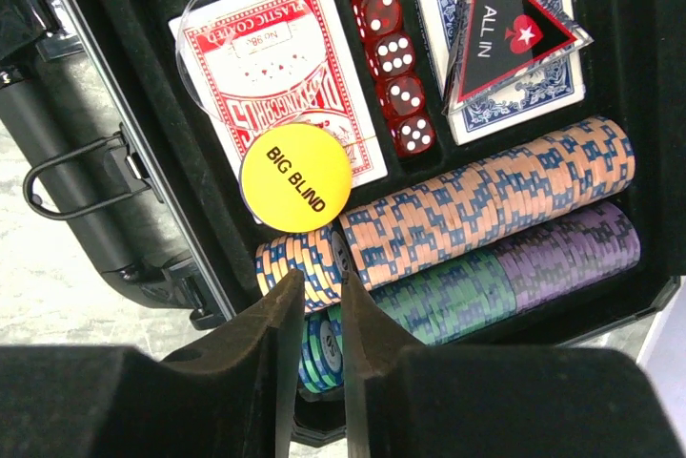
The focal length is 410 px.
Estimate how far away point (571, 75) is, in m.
0.19
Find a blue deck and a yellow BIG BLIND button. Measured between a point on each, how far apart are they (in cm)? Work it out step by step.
Blue deck: pixel (516, 95), depth ≈ 19.1 cm
Yellow BIG BLIND button: pixel (297, 176), depth ≈ 17.9 cm
Difference across the image ≈ 10.8 cm
Depth difference = 19.1 - 17.9 = 1.2 cm
Straight-line distance = √(difference across the image² + depth difference²) = √(10.8² + 1.2²) = 10.9 cm
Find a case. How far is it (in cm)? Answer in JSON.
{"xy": [59, 157], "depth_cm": 17.1}
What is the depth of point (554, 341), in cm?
21.3
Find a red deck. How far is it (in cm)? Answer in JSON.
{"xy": [284, 81], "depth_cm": 17.0}
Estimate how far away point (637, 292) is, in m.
0.22
